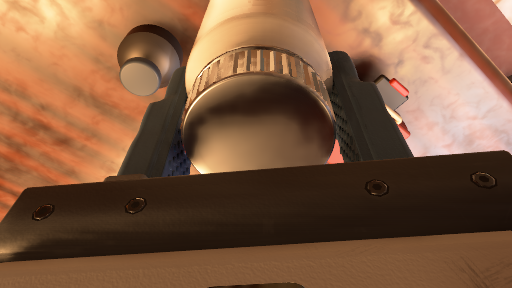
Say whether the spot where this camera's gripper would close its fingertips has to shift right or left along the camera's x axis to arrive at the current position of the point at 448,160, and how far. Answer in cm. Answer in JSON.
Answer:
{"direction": "right", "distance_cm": 3.9}

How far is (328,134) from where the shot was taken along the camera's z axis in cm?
10.5

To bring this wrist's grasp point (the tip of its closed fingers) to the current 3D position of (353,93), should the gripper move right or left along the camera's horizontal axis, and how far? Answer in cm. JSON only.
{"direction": "right", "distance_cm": 3.1}

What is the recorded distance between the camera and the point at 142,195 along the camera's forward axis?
7.7 cm

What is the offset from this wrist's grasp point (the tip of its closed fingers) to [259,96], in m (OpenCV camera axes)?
(-0.002, 0.017, -0.064)

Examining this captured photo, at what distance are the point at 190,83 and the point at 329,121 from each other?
0.053m

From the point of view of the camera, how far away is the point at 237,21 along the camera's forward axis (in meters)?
0.115

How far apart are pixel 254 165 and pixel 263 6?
55 millimetres

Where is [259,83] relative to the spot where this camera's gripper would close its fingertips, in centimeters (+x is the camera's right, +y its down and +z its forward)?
(-0.2, 1.4, -6.7)

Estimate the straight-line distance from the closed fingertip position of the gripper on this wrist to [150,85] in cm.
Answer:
32.8

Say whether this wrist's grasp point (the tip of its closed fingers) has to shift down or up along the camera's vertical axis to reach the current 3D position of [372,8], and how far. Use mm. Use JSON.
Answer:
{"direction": "up", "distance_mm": 152}

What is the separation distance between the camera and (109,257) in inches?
2.59

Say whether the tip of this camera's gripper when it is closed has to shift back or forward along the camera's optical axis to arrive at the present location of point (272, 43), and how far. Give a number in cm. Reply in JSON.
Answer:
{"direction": "back", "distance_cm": 4.9}

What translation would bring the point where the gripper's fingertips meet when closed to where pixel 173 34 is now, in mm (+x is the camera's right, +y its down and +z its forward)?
(-119, -124, 333)

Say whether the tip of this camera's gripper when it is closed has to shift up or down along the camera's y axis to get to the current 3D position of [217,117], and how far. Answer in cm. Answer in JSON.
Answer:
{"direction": "down", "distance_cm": 2.2}

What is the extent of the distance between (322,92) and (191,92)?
0.040m

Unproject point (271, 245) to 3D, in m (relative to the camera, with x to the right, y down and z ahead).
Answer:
(0.003, 0.019, 0.066)

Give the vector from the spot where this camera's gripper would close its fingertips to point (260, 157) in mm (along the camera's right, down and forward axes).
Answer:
(-1, 34, -50)

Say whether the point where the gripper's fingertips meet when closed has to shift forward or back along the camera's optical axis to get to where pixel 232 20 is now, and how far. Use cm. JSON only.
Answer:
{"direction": "back", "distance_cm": 4.5}

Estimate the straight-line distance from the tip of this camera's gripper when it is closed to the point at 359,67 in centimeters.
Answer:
40.5
